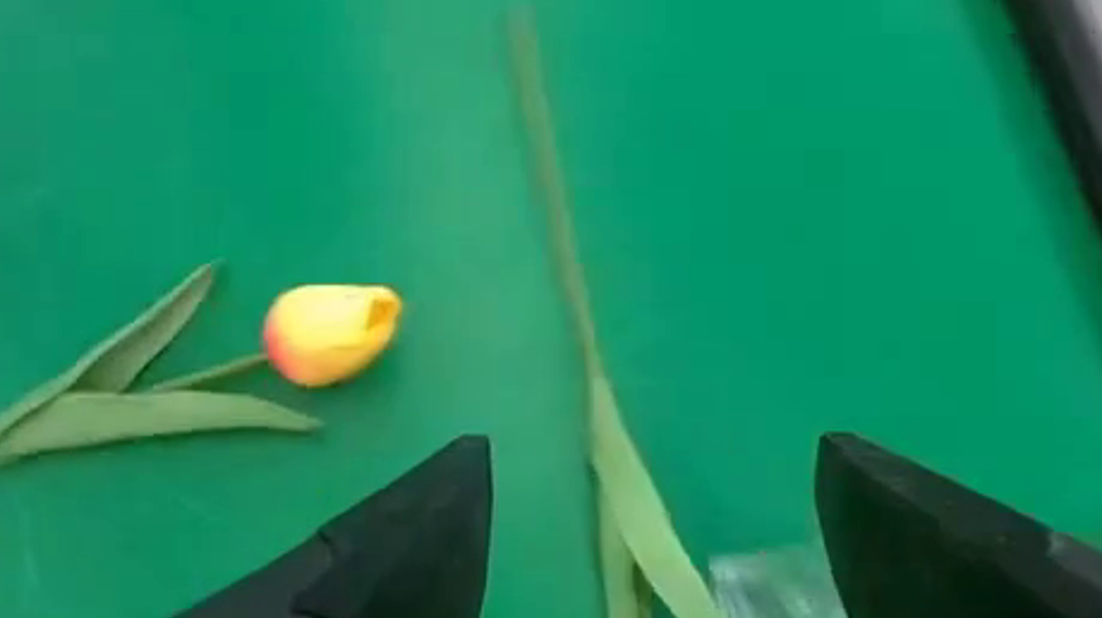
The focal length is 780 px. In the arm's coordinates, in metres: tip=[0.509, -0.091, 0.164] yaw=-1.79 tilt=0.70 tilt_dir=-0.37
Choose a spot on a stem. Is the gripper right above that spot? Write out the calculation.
Stem: at (556, 204)
Going straight down, the gripper lands at: (545, 553)
Gap right in the picture ≈ 0.002 m
Gap up in the picture ≈ 0.129 m
Picture right, in the arm's axes = (cos(yaw), sin(yaw)) = (cos(-1.79), sin(-1.79)) = (-0.217, -0.976)
Picture up, in the arm's axes = (-sin(yaw), cos(yaw)) = (0.976, -0.217)
Move = gap right × picture right + gap up × picture up = 0.002 × (-0.217, -0.976) + 0.129 × (0.976, -0.217) = (0.125, -0.030) m
New position = tip + move = (0.509, -0.091) + (0.125, -0.030) = (0.634, -0.121) m
Length of the move = √(0.125² + (-0.030)²) = 0.129 m
Lined up (within 0.02 m)? 0.129 ≥ 0.02, so no
